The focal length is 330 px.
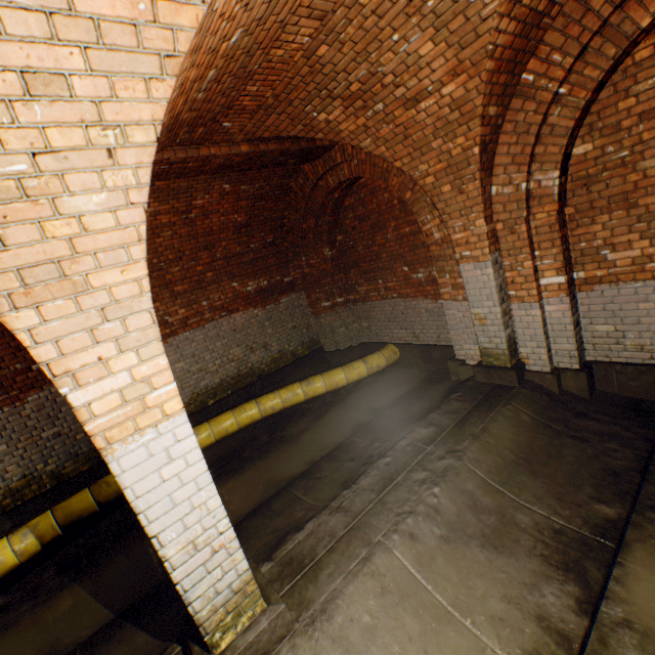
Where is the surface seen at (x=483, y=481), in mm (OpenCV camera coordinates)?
(1616, 1595, 3391)

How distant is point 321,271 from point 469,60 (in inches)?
208

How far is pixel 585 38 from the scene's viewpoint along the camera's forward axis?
3.10 meters

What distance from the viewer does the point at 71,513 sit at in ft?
15.6

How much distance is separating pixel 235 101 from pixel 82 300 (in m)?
3.01

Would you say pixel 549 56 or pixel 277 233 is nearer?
pixel 549 56

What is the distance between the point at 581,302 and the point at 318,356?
226 inches

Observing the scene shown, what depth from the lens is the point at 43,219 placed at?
151cm

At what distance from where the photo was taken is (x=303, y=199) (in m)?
7.10

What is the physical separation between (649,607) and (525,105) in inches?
182

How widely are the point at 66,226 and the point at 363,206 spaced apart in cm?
602

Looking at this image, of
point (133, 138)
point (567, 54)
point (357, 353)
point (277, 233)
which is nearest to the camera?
point (133, 138)

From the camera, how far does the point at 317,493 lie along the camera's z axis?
13.7 ft

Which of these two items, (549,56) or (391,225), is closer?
(549,56)

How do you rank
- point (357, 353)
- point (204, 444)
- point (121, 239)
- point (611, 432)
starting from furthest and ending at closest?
point (357, 353), point (204, 444), point (611, 432), point (121, 239)

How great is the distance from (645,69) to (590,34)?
0.68 meters

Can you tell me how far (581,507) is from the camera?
3016mm

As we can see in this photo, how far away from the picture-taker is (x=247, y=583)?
234 centimetres

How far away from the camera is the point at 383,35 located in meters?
2.96

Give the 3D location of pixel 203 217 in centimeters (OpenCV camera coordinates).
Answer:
(-237, -209, 623)

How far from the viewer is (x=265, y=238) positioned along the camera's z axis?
7535mm

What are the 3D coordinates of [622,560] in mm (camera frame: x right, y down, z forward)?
(2382, 1879, 2643)

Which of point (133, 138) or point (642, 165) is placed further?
point (642, 165)
